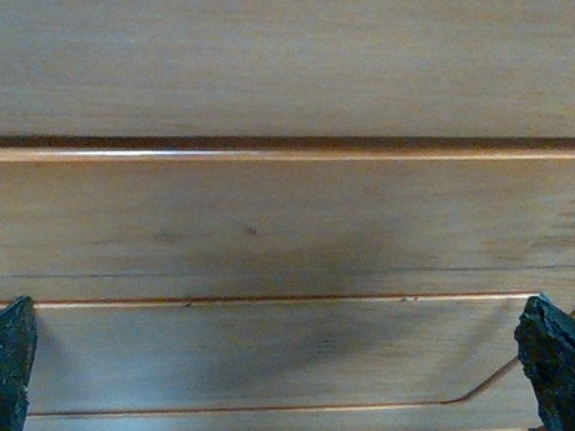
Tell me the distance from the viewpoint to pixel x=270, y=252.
It's 8.6 cm away.

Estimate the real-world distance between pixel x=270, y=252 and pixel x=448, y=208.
Straight line: 2.5 cm.

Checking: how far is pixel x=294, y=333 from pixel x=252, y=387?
Roughly 3.1 cm.

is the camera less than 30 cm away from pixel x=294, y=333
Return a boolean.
true

